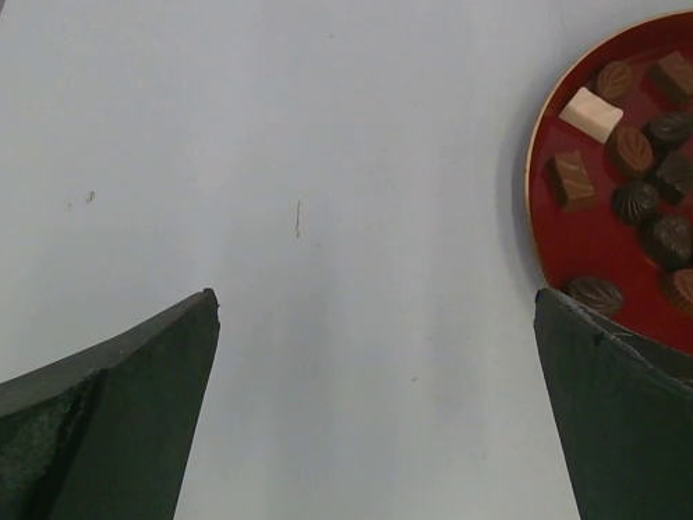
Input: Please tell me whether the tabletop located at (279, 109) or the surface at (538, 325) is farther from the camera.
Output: the tabletop located at (279, 109)
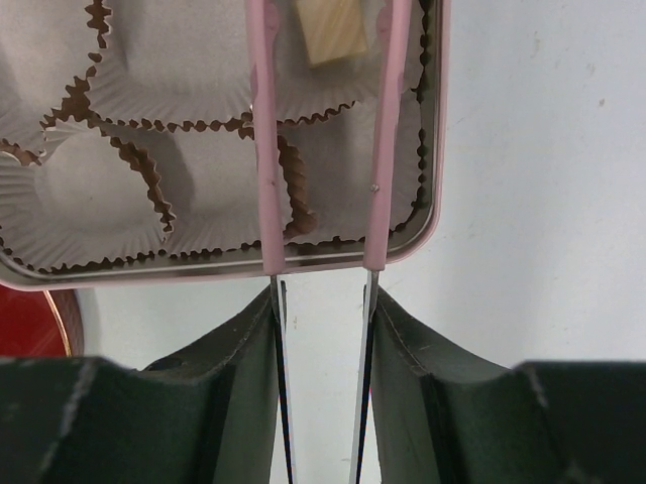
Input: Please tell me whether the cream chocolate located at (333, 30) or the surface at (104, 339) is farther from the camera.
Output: the surface at (104, 339)
